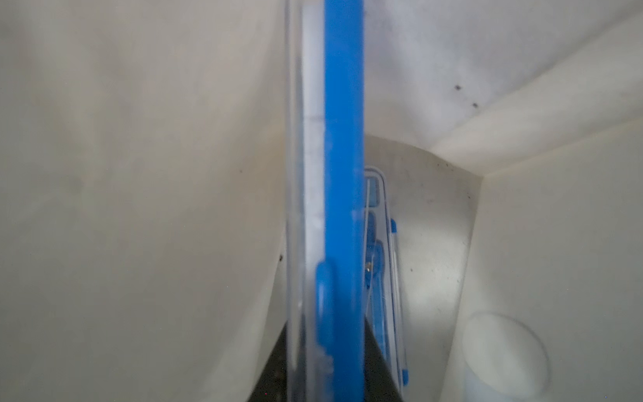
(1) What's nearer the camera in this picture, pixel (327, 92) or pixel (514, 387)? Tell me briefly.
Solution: Measured from the camera, the closer of pixel (327, 92) and pixel (514, 387) is pixel (327, 92).
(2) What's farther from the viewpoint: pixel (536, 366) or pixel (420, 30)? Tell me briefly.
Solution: Of pixel (536, 366) and pixel (420, 30), the camera is farther from pixel (536, 366).
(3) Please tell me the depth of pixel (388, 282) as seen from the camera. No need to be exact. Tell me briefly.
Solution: Pixel (388, 282) is at a depth of 0.16 metres.
